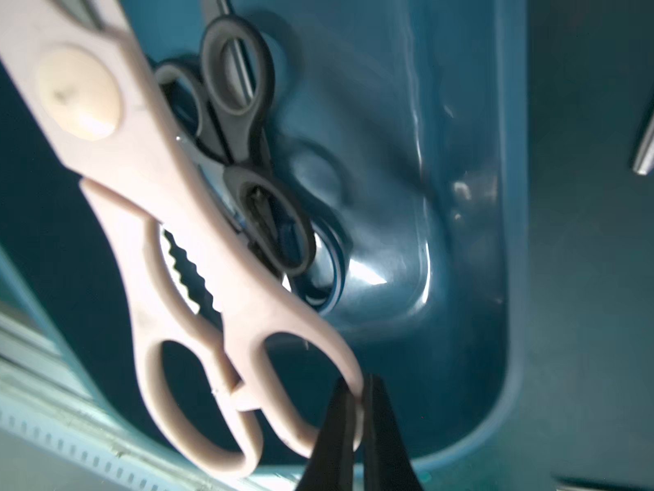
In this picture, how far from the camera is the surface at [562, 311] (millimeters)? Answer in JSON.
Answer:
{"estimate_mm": 140}
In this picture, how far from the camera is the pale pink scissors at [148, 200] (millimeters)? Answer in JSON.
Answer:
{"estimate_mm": 66}
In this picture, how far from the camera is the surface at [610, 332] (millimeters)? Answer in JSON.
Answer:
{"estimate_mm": 139}
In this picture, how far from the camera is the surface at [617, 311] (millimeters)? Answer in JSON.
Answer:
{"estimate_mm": 135}
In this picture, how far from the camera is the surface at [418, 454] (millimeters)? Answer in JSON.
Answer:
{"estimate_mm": 111}
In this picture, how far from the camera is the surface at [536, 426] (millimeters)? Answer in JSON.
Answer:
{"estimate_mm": 169}
